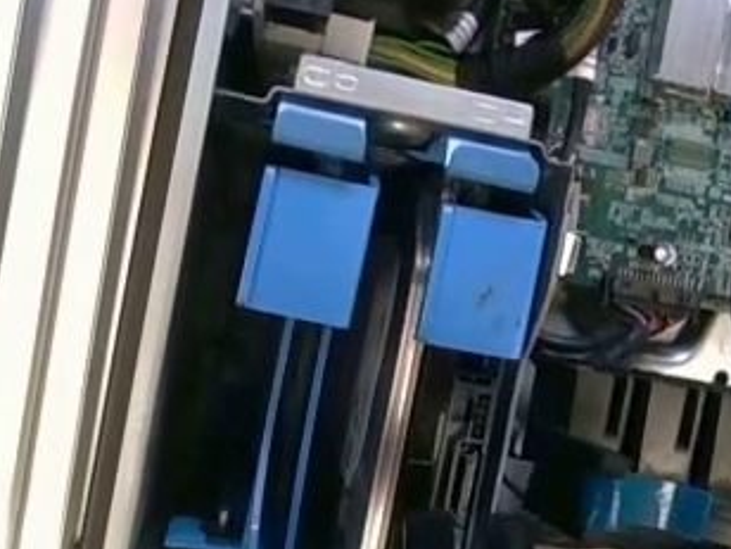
- The disk at pixel column 485, row 276 or the surface at column 41, row 497, farther from camera?
- the surface at column 41, row 497
- camera-to-surface at column 696, row 210 minus camera-to-surface at column 300, row 112?
- 15.6 cm
- does the surface at column 248, row 212 exceed 40 cm in distance from the camera
Reply YES or NO.
- NO
- how far past the surface at column 385, row 355 is the surface at column 594, row 236, depth-wise
- 13.1 cm
- Estimate, in the real 3D scene, the distance from the surface at column 248, row 212 to the disk at pixel column 485, row 276.
- 4.6 cm
- For this image, is the surface at column 620, row 236 less than 10 cm away from the camera? Reply YES or NO.
- NO
